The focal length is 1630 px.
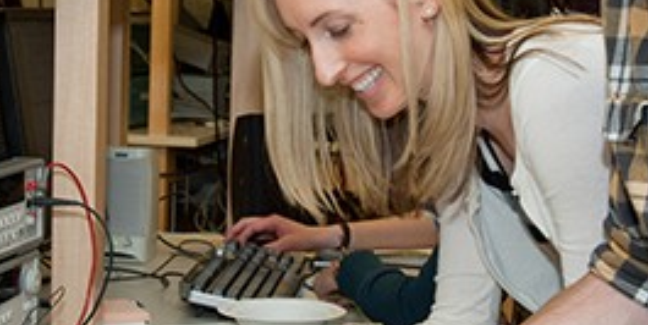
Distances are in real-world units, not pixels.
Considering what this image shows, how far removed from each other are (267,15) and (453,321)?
0.47 meters

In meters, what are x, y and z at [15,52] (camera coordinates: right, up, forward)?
(-0.43, 0.15, 2.29)

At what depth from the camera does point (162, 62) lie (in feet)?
11.8

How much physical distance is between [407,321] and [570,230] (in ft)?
1.73

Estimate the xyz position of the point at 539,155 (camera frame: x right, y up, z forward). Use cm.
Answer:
(23, 1, 175)

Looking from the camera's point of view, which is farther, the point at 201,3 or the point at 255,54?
the point at 201,3

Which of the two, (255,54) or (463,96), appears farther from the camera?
(255,54)

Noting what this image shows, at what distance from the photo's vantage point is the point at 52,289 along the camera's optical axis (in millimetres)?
2000

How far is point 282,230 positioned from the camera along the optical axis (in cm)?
276

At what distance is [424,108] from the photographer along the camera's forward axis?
6.72 feet

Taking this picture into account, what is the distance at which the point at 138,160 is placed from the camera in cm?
265

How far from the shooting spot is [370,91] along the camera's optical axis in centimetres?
209

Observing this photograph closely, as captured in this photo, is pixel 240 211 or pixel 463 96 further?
pixel 240 211

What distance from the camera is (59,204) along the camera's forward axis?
1.90 metres

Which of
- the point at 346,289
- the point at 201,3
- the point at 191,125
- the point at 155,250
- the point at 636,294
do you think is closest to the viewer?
the point at 636,294

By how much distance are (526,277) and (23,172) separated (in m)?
0.67

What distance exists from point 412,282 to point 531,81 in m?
0.60

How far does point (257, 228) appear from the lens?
2766 mm

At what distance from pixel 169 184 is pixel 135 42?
1.43m

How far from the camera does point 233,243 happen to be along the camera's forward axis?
266 cm

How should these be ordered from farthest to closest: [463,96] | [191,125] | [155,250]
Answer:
[191,125], [155,250], [463,96]

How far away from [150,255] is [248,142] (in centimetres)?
33

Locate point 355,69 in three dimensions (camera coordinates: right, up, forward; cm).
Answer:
(4, 12, 206)
